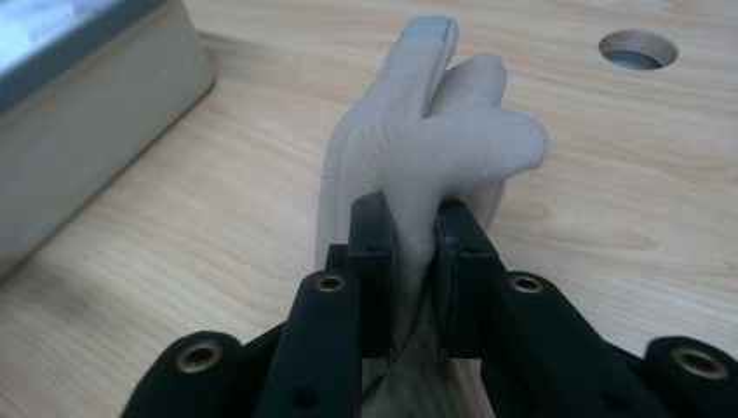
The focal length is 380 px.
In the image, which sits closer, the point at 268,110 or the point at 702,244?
the point at 702,244

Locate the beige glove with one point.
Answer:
[427, 138]

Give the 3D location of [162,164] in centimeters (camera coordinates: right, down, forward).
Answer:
(-14.4, -3.1, 26.4)

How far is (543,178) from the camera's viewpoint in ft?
0.71

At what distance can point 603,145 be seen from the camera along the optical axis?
0.23m

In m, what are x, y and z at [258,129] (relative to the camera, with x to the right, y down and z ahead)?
(-0.079, -0.057, 0.273)

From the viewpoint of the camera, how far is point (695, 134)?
22.2 cm

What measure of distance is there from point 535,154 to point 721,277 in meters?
0.15

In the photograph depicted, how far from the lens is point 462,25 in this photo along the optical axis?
1.039 feet

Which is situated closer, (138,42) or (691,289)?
(691,289)

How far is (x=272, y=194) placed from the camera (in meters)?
0.24

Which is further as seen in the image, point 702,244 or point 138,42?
point 138,42

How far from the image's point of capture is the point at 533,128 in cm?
9.7

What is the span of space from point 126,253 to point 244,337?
0.10m

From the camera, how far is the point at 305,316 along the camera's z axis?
62mm

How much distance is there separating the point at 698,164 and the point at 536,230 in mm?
103

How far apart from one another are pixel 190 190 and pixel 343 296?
21.4 centimetres

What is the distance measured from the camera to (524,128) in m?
0.10
